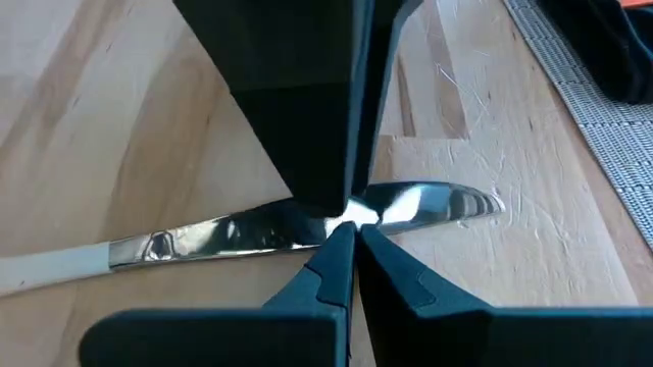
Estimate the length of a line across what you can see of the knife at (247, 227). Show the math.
True size ≈ 1.5 cm
Edges: (245, 211), (252, 254)
Size in the image = √((252 − 245)² + (254 − 211)²) = 44 px
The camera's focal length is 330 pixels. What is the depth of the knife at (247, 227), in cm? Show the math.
Depth = focal length × true size / size in the image = 330 × 1.5 / 44 = 11.2 cm
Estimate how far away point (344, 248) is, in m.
0.085
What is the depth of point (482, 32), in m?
0.166
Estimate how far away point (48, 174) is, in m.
0.114
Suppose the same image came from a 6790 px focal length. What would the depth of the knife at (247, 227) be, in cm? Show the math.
Depth = focal length × true size / size in the image = 6790 × 1.5 / 44 = 231.5 cm
